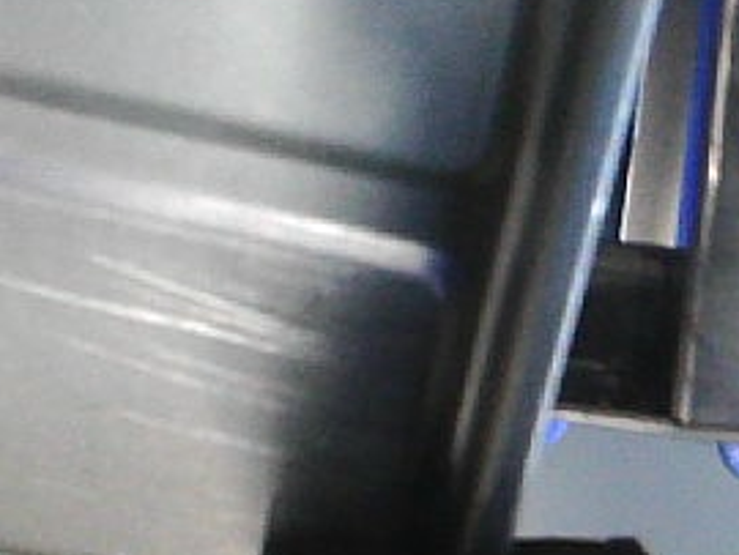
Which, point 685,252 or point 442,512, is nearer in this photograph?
point 442,512

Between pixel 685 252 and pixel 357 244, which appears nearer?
pixel 357 244

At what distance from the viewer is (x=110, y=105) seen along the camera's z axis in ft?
0.41

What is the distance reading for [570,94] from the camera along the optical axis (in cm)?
11.4

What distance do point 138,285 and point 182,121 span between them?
0.02 meters

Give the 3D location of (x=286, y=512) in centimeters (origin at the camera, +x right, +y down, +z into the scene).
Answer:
(-0.8, 2.3, 13.4)

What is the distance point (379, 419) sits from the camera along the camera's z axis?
13.0cm

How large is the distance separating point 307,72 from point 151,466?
42 mm

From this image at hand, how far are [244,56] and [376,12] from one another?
0.01 meters

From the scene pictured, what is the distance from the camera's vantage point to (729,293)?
9.39 inches

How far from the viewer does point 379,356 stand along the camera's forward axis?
0.422 feet

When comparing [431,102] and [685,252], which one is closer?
[431,102]

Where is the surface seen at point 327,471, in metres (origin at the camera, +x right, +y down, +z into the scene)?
(-0.004, 0.019, 0.131)

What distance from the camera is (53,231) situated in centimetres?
13.0

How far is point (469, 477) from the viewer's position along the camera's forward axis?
4.43 inches

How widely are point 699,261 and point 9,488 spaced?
0.458 feet

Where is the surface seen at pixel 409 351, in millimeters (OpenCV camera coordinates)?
(4, 7, 127)

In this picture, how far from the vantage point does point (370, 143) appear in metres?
0.12

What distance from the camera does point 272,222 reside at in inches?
5.00

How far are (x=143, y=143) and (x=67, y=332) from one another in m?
0.02
